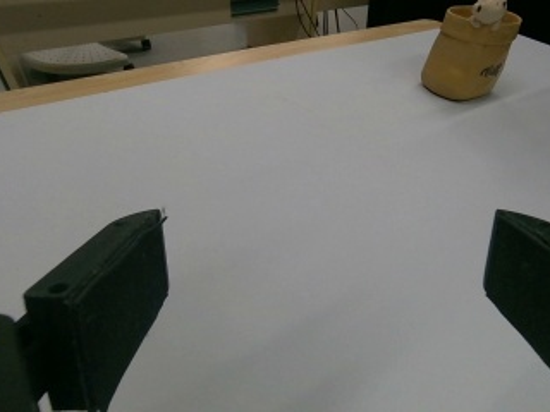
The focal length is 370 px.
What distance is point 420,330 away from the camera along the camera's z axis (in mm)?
192

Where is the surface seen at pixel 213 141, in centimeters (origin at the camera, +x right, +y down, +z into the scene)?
(-5.2, -5.5, 32.0)

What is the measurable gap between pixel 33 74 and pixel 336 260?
2010 millimetres

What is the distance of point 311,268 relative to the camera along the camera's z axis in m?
0.221

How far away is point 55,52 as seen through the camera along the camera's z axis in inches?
67.02

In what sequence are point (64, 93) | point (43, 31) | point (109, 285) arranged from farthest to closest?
point (43, 31) > point (64, 93) > point (109, 285)

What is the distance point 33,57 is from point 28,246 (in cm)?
183.4

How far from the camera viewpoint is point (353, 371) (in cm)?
17.5

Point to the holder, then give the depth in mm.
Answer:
(471, 52), 356 mm

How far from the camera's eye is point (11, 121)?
1.101 ft

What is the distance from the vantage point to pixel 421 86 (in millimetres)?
413

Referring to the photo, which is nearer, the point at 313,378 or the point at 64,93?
the point at 313,378

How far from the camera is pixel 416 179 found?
0.287 m

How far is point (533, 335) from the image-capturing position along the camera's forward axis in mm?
79

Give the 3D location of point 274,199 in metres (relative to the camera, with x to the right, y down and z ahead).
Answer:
(0.000, -0.004, 0.266)

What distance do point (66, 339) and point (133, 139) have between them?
0.923ft

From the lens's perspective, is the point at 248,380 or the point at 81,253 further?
the point at 248,380

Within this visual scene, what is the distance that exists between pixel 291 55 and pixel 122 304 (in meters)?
0.496
